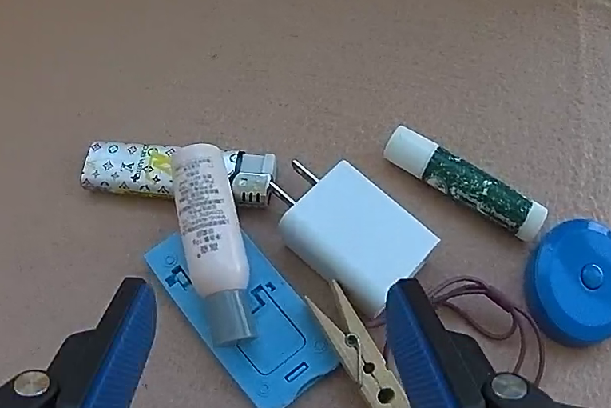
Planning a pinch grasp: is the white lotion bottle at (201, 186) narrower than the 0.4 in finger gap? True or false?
False
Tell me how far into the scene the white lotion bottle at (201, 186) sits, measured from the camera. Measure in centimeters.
17.3
